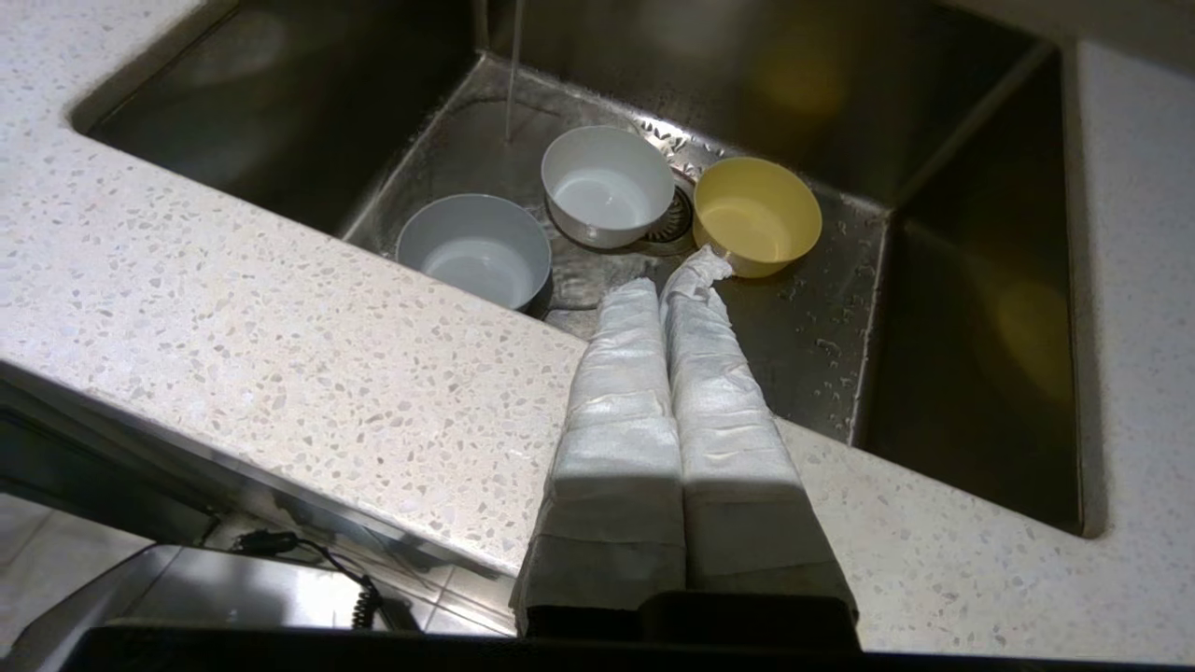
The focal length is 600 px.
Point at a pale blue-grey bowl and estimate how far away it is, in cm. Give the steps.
Pixel: (475, 246)
Opposite edges: (411, 215), (550, 271)
Apparent span = √((550 - 411)² + (271 - 215)²) = 150 px
Physical span ≈ 12.3 cm
Distance = focal length · physical span / apparent span = 600 · 12.3 / 150 = 49.2 cm
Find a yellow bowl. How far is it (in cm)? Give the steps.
Pixel: (756, 217)
Opposite edges: (703, 173), (802, 256)
Apparent span = √((802 - 703)² + (256 - 173)²) = 129 px
Physical span ≈ 11.8 cm
Distance = focal length · physical span / apparent span = 600 · 11.8 / 129 = 54.9 cm
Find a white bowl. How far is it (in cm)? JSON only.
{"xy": [607, 184], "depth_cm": 57.8}
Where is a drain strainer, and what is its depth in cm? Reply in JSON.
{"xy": [673, 217], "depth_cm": 58.8}
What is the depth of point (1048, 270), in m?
0.356
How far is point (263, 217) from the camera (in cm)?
25.9
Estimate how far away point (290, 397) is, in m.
0.225
